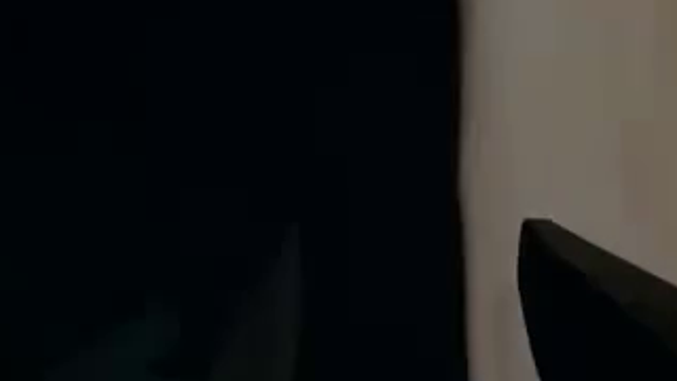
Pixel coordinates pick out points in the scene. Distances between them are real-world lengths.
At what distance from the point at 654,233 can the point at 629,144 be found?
0.030 metres

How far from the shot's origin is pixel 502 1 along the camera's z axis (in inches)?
8.28

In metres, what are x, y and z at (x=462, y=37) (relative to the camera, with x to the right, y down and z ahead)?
(0.039, -0.048, 0.210)

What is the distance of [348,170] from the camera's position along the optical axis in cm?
21.1

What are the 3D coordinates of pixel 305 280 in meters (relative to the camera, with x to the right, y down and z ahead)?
(-0.010, 0.027, 0.212)

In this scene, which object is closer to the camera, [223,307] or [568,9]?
[223,307]

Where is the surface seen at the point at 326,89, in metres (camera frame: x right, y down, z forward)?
(-0.004, -0.031, 0.209)

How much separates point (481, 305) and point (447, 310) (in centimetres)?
1.1

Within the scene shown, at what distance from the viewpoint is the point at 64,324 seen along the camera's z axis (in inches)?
8.18

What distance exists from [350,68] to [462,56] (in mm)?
35

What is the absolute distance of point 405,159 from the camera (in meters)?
0.212

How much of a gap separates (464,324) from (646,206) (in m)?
0.070

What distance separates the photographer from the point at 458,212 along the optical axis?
214mm

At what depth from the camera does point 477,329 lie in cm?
21.7

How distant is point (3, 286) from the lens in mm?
206

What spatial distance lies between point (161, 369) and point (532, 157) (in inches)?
6.79

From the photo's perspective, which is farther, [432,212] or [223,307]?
[432,212]

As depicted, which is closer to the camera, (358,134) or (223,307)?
(223,307)

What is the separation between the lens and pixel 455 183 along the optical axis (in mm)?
214

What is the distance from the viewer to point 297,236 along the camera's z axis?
21.2 cm

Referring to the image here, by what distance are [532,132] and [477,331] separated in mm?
65
